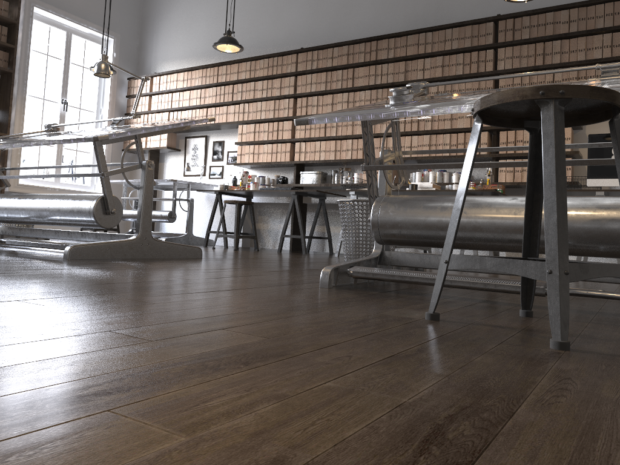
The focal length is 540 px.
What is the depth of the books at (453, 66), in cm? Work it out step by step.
Endpoints: (453, 54), (452, 75)
Actual size ≈ 21.8 cm
Apparent size = √((453 − 452)² + (75 − 54)²) = 21 px
Distance = focal length × actual size / apparent size = 540 × 21.8 / 21 = 560.6 cm
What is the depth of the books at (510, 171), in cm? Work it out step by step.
Endpoints: (510, 159), (509, 182)
Actual size ≈ 21.9 cm
Apparent size = √((510 − 509)² + (182 − 159)²) = 23 px
Distance = focal length × actual size / apparent size = 540 × 21.9 / 23 = 514.2 cm
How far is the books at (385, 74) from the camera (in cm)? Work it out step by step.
Endpoints: (384, 63), (384, 83)
Actual size ≈ 21.8 cm
Apparent size = 83 − 63 = 20 px
Distance = focal length × actual size / apparent size = 540 × 21.8 / 20 = 588.6 cm
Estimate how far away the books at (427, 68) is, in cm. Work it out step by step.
Endpoints: (428, 57), (426, 78)
Actual size ≈ 22.1 cm
Apparent size = √((428 − 426)² + (78 − 57)²) = 21 px
Distance = focal length × actual size / apparent size = 540 × 22.1 / 21 = 568.3 cm
